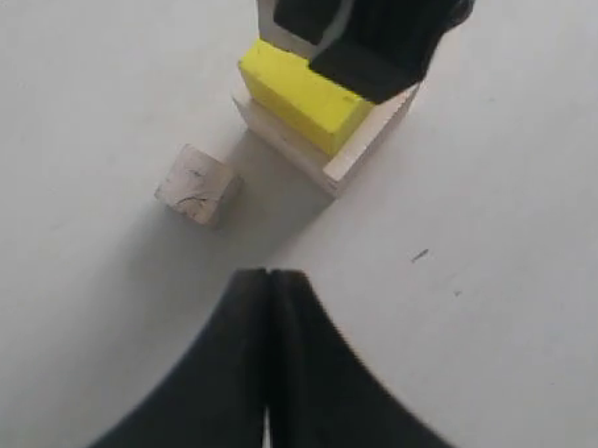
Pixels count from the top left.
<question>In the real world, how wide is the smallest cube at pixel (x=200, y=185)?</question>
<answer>About 42 millimetres.</answer>
